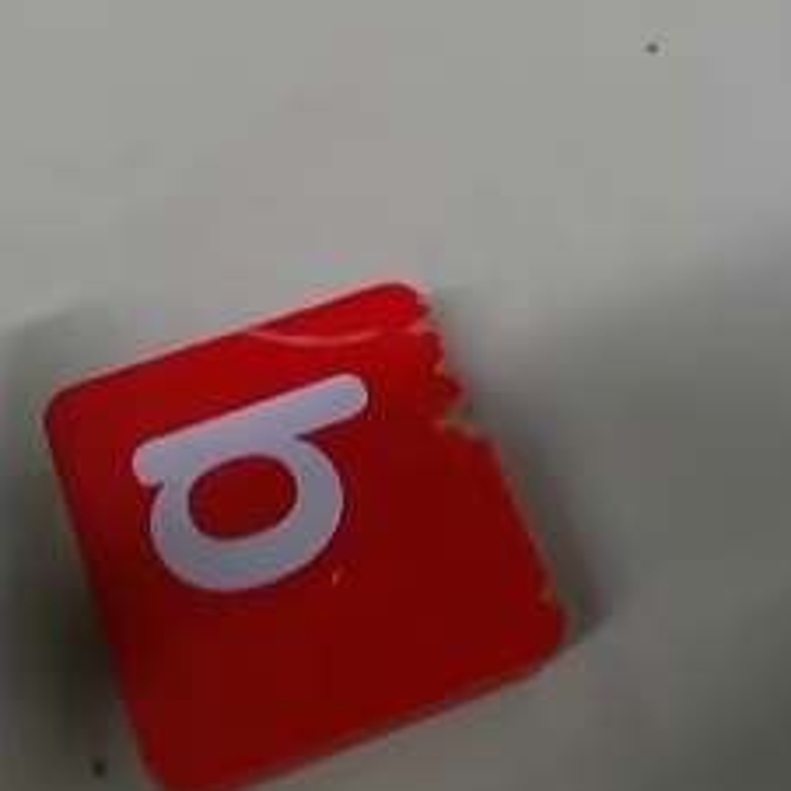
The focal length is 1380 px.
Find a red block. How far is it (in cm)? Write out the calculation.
Pixel: (313, 565)
Opposite edges: (101, 606), (499, 463)
Apparent size = √((499 − 101)² + (606 − 463)²) = 423 px
True size ≈ 3.0 cm
Depth = focal length × true size ÷ apparent size = 1380 × 3.0 ÷ 423 = 9.8 cm
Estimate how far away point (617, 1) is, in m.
0.12
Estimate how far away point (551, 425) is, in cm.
10.3
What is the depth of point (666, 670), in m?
0.09
